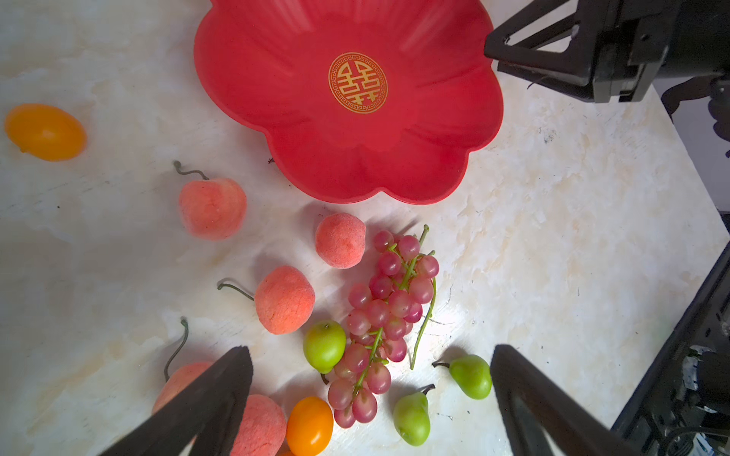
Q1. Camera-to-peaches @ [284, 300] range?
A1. 0.167 meters

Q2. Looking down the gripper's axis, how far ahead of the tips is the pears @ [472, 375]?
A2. 0.075 meters

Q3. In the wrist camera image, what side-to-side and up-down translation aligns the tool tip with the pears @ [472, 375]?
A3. right by 0.090 meters, down by 0.125 meters

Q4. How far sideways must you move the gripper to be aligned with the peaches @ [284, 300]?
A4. left by 0.054 meters

